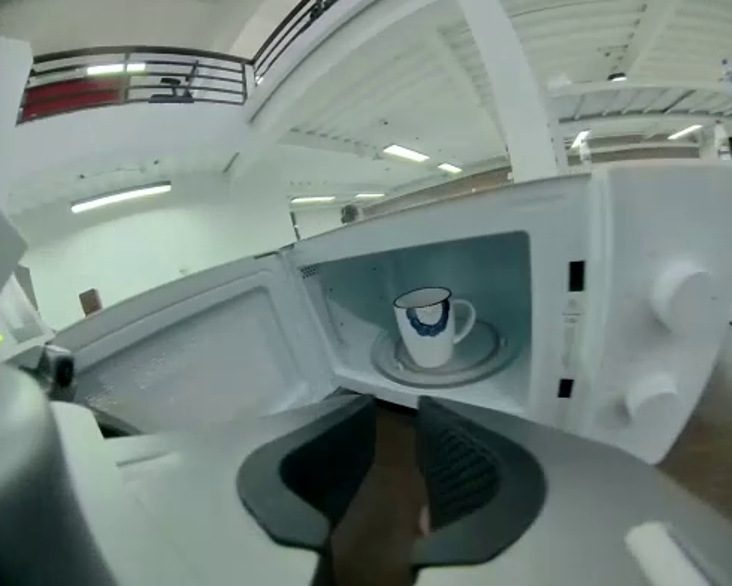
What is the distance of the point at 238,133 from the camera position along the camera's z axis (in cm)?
201.6

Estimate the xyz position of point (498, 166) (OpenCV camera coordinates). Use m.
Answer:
(3.299, -3.285, 4.718)

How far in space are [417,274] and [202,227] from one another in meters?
3.44

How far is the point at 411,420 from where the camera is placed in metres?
0.25

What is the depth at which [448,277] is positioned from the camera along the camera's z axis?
42.8 centimetres

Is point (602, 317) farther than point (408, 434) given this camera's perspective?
No

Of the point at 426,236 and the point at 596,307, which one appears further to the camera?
the point at 426,236

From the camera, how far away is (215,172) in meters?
2.87

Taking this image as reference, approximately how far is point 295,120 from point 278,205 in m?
1.98

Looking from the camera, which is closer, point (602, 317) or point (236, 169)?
point (602, 317)

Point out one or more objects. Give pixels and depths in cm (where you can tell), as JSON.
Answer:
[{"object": "glass turntable", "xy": [478, 355]}, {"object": "white cup", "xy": [430, 325], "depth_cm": 24.5}]

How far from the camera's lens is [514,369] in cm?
21.8

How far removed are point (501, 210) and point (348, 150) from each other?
3756 millimetres

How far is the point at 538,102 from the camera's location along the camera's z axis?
25.36 inches

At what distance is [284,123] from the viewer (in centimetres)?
187.3

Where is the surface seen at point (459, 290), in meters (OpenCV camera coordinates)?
(0.184, -0.005, 0.422)

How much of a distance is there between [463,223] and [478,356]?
19.9cm

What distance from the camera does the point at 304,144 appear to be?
261.4cm
